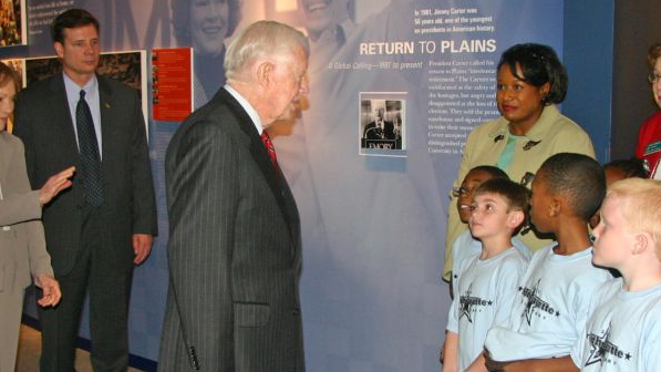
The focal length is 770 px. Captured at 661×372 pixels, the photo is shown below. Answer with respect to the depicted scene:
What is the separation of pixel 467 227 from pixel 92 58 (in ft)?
7.49

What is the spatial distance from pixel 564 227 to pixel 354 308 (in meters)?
1.82

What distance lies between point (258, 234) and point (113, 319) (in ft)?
7.53

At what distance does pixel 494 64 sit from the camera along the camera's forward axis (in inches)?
137

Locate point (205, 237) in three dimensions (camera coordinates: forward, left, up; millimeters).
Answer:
(2191, 356, -146)

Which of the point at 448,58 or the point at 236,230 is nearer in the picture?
the point at 236,230

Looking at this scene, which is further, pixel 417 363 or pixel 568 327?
pixel 417 363

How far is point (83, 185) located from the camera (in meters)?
4.11

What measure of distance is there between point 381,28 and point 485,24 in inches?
22.5

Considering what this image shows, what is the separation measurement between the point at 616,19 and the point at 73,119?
279 centimetres

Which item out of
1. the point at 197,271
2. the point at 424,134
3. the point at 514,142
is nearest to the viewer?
the point at 197,271

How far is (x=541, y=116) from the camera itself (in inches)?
121

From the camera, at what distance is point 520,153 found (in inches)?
121

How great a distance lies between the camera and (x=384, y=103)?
3863 mm

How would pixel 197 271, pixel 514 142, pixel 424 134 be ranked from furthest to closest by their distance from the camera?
pixel 424 134
pixel 514 142
pixel 197 271

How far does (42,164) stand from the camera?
162 inches

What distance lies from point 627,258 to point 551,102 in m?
1.17

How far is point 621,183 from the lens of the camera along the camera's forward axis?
2.16m

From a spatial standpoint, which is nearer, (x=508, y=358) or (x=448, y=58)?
(x=508, y=358)

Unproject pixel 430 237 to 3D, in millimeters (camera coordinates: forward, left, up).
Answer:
(3784, -492, -254)

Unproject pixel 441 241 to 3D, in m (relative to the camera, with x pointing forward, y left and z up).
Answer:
(3.74, -0.54, -0.27)

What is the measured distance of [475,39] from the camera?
3.52m

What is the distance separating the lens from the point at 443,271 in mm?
3597
